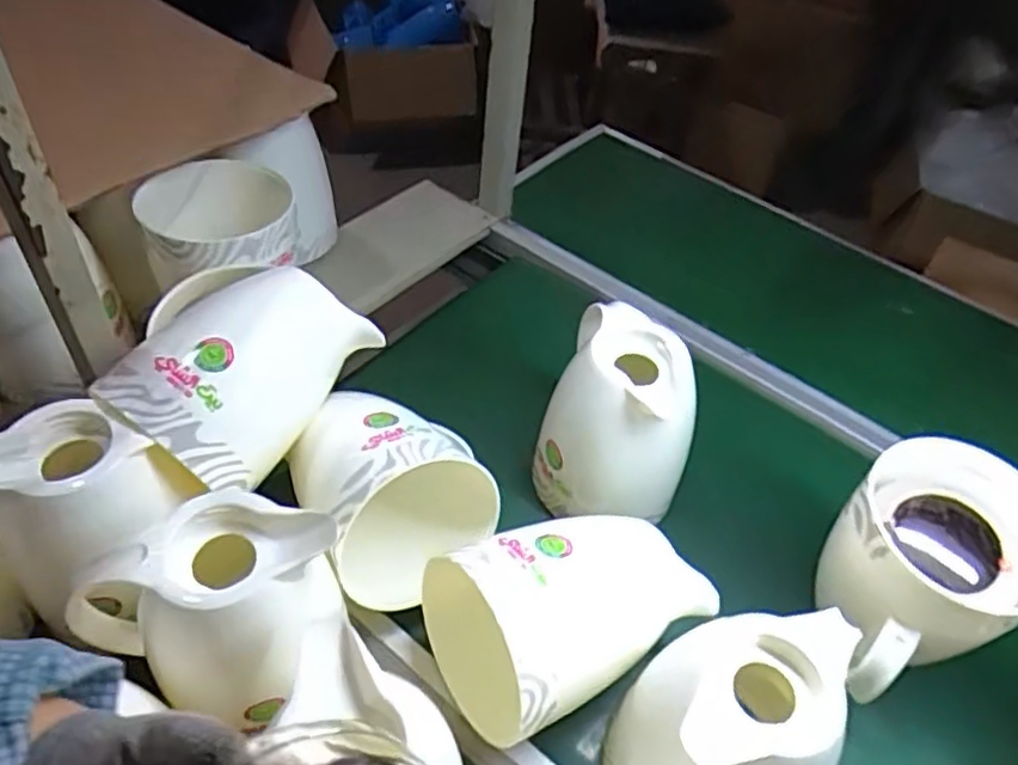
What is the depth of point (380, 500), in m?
0.60
